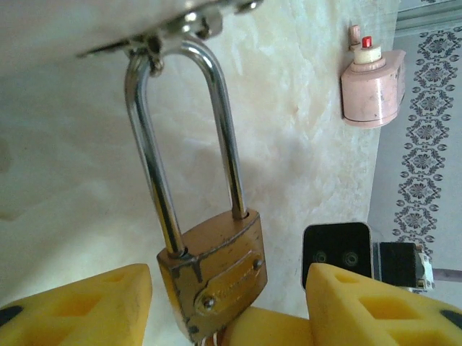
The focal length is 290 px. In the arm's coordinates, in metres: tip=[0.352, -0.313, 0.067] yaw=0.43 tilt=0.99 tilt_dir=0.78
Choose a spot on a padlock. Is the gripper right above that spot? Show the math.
Padlock: at (216, 277)
Spot straight below the gripper: (228, 278)
Offset right in the picture ≈ -0.015 m
Offset up in the picture ≈ 0.009 m
Picture right, in the arm's axes = (cos(yaw), sin(yaw)) = (cos(0.43), sin(0.43)) = (0.909, 0.417)
Picture up, in the arm's axes = (-sin(yaw), cos(yaw)) = (-0.417, 0.909)
Move = offset right × picture right + offset up × picture up = -0.015 × (0.909, 0.417) + 0.009 × (-0.417, 0.909) = (-0.017, 0.002) m
Goal = tip + move = (0.352, -0.313) + (-0.017, 0.002) = (0.335, -0.311) m
Length of the move = √((-0.017)² + 0.002²) = 0.017 m
Lined up (within 0.02 m)? 0.017 < 0.02, so yes
